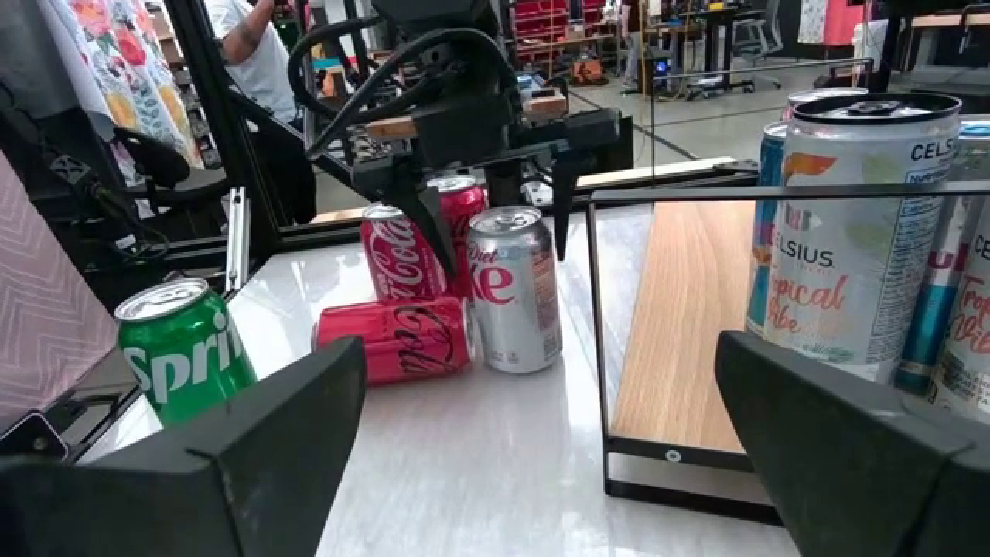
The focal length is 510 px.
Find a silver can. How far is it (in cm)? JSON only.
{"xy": [511, 252], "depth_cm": 35.8}
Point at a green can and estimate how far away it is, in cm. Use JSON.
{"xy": [180, 345], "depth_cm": 31.2}
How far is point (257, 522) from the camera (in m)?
0.069
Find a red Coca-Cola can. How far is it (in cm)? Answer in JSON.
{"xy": [404, 265], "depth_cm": 42.9}
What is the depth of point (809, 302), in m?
0.223
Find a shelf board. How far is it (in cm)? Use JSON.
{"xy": [692, 296], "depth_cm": 39.1}
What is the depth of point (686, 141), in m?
3.384
